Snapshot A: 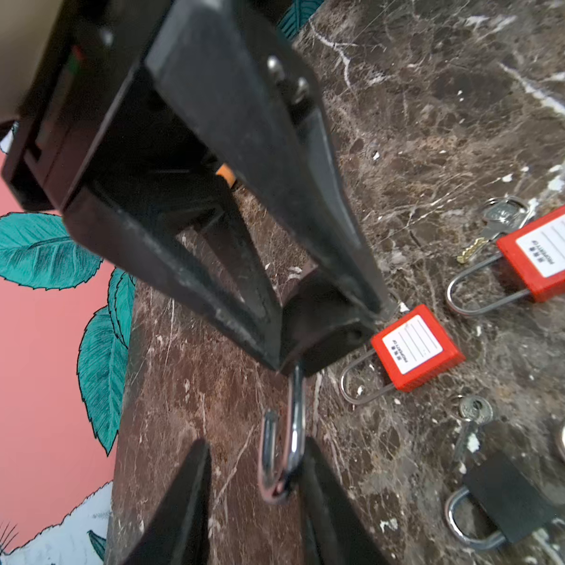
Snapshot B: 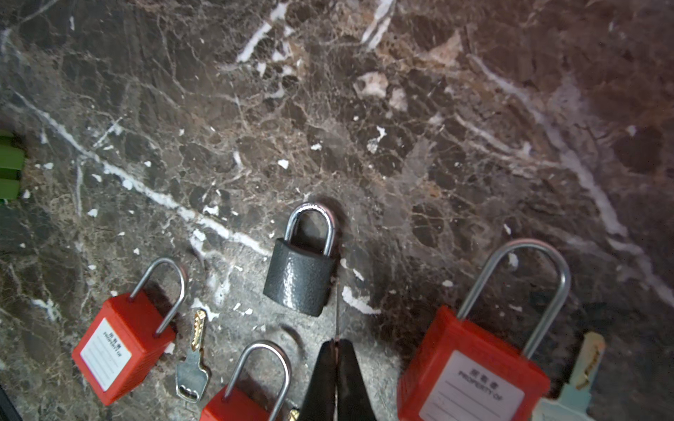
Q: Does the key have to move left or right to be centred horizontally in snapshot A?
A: Left
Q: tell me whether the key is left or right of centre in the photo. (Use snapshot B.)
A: Left
